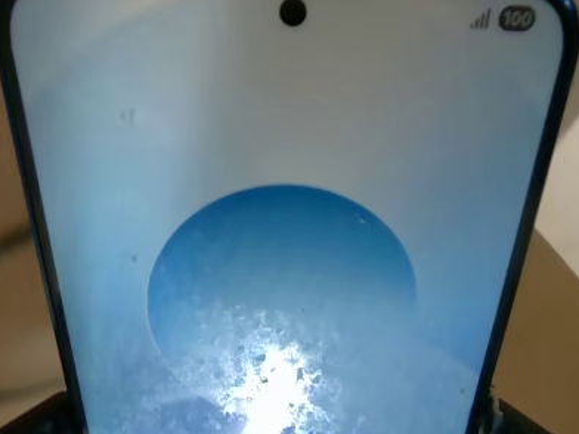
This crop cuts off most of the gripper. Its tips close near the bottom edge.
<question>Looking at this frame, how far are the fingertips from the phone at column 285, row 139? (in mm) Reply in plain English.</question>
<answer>The gap between the jaw tips and the phone at column 285, row 139 is about 56 mm.</answer>
